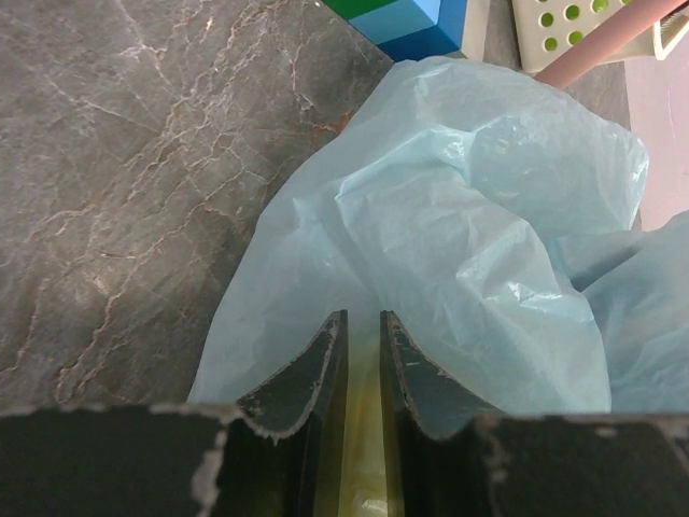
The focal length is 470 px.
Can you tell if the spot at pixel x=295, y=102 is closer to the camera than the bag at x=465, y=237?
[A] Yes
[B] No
B

